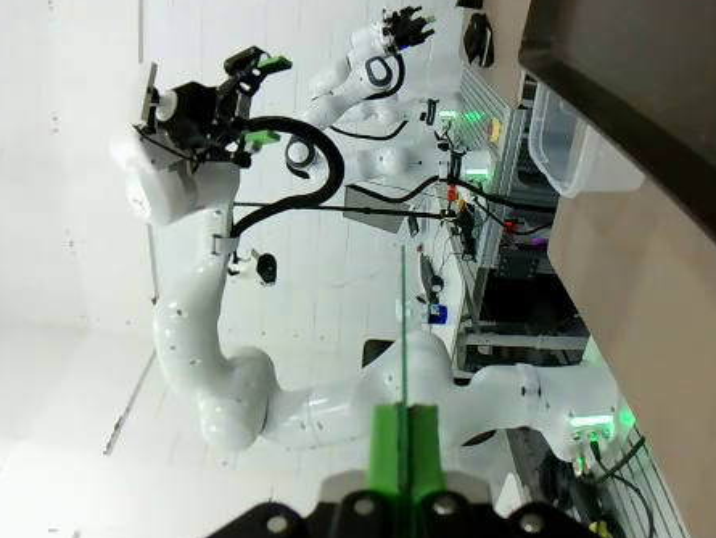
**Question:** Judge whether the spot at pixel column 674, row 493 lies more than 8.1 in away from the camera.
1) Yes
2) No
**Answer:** 1

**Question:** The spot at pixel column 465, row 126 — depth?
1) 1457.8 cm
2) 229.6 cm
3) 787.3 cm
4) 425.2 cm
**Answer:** 2

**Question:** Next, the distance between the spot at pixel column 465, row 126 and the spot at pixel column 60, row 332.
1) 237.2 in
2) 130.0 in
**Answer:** 2

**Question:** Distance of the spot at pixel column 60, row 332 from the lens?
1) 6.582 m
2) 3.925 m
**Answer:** 2

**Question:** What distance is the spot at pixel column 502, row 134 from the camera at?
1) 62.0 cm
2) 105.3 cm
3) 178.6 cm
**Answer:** 3

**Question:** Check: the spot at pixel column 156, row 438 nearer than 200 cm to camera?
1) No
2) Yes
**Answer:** 1

